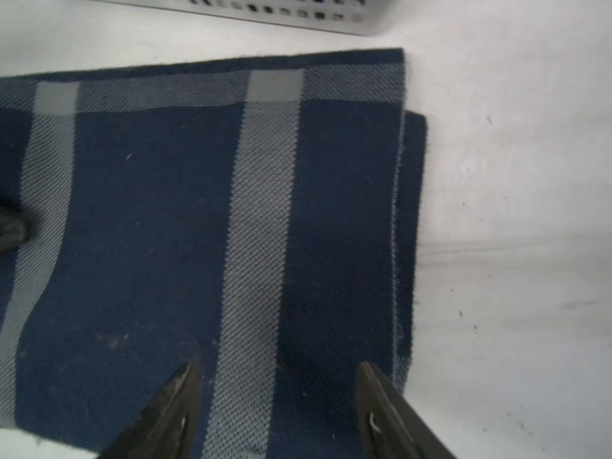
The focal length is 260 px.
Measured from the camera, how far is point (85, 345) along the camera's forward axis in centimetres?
13.1

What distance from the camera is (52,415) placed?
0.419 ft

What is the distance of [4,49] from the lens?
0.191 metres

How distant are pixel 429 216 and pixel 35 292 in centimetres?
23.4

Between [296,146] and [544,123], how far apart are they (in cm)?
13.7

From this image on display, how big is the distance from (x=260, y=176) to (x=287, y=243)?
0.038m

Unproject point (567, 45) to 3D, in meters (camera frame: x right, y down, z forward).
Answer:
(0.146, -0.096, 0.160)

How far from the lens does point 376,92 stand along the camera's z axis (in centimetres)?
14.6

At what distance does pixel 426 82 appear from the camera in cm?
16.2

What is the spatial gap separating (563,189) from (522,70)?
0.066 metres

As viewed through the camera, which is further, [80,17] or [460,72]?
[80,17]

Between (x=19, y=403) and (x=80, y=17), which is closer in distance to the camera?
(x=19, y=403)

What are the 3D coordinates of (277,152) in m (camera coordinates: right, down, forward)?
(-0.017, -0.040, 0.143)

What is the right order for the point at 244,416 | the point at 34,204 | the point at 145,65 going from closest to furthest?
the point at 244,416 < the point at 34,204 < the point at 145,65

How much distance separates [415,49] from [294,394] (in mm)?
196

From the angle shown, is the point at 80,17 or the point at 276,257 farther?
the point at 80,17

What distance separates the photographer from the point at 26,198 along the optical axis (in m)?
0.147

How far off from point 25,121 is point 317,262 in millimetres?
208

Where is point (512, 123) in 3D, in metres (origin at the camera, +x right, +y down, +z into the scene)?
(0.114, -0.055, 0.157)

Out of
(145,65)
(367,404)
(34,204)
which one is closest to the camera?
(367,404)

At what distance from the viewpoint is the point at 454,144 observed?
15.7 cm

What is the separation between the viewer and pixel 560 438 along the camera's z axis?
137 millimetres

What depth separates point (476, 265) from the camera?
0.149 meters
